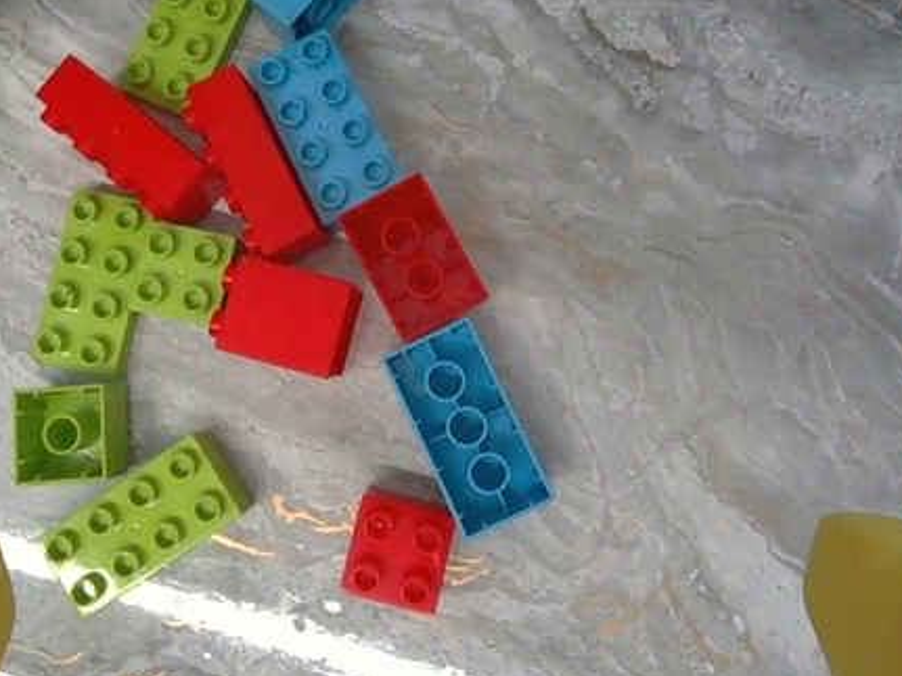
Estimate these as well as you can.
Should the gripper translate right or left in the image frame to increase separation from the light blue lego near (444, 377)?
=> left
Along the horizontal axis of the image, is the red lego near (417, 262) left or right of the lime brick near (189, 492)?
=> right
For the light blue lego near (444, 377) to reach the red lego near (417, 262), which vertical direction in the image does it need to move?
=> up
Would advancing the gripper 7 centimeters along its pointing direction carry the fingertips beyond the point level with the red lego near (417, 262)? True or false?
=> false
